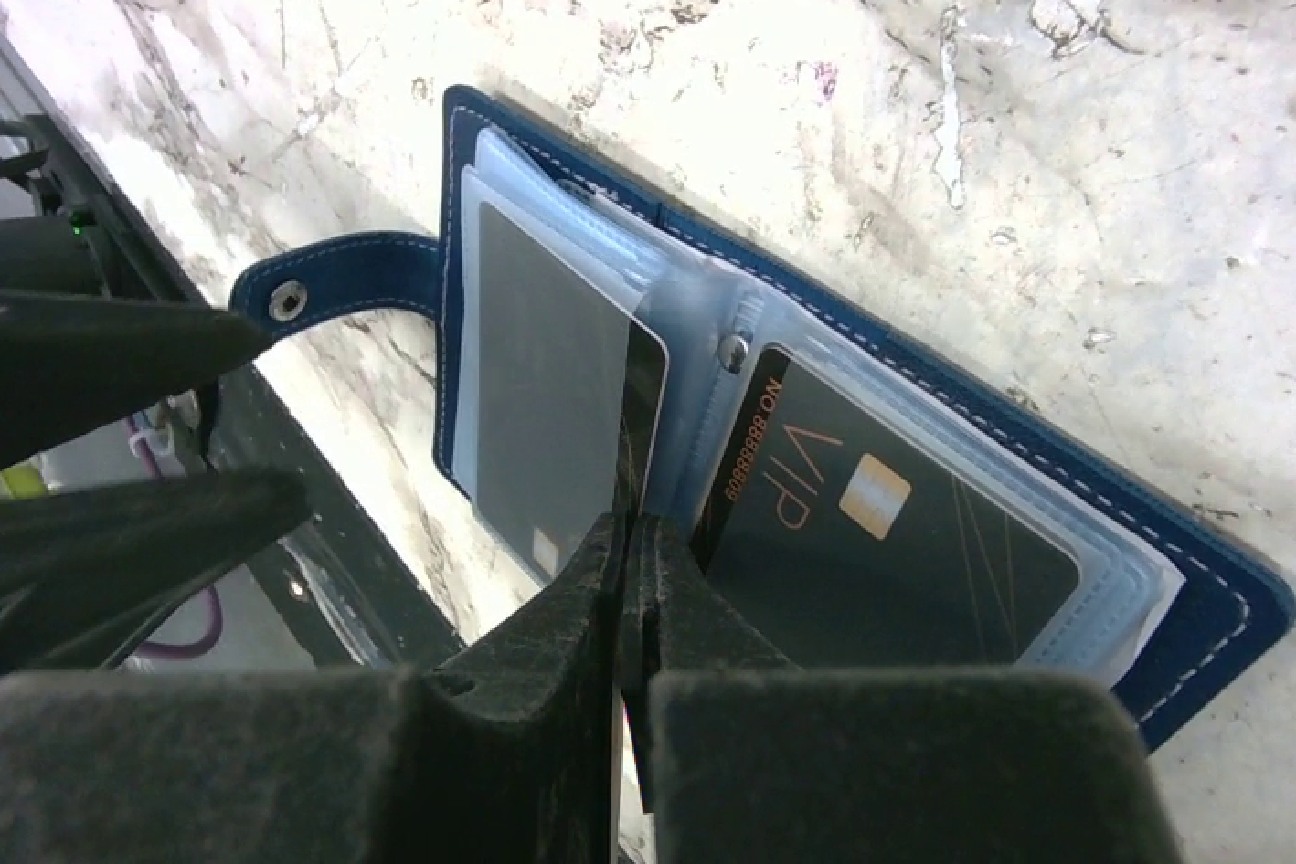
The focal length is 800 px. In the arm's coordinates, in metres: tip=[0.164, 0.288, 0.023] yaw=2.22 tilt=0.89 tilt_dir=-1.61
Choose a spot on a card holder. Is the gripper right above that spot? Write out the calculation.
Card holder: pixel (1176, 590)
Where the gripper would land: (681, 506)
Error right in the picture ≈ 0.084 m
Error up in the picture ≈ 0.020 m, ignoring height (the point only appears below the landing spot because of the viewpoint)
Picture right, in the arm's axes = (cos(yaw), sin(yaw)) = (cos(2.22), sin(2.22)) = (-0.605, 0.797)
Picture up, in the arm's axes = (-sin(yaw), cos(yaw)) = (-0.797, -0.605)
Move = error right × picture right + error up × picture up = 0.084 × (-0.605, 0.797) + 0.020 × (-0.797, -0.605) = (-0.067, 0.055) m
New position = tip + move = (0.164, 0.288) + (-0.067, 0.055) = (0.097, 0.343) m
Distance to move = √((-0.067)² + 0.055²) = 0.087 m
Lined up (within 0.02 m)? 0.087 ≥ 0.02, so no
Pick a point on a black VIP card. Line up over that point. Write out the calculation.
Black VIP card: pixel (573, 360)
Where the gripper would land: (681, 506)
Error right in the picture ≈ -0.013 m
Error up in the picture ≈ 0.031 m
Picture right, in the arm's axes = (cos(yaw), sin(yaw)) = (cos(2.22), sin(2.22)) = (-0.605, 0.797)
Picture up, in the arm's axes = (-sin(yaw), cos(yaw)) = (-0.797, -0.605)
Move = error right × picture right + error up × picture up = -0.013 × (-0.605, 0.797) + 0.031 × (-0.797, -0.605) = (-0.017, -0.029) m
New position = tip + move = (0.164, 0.288) + (-0.017, -0.029) = (0.147, 0.259) m
Distance to move = √((-0.017)² + (-0.029)²) = 0.034 m
Already lined up (within 0.02 m)? 0.034 ≥ 0.02, so no
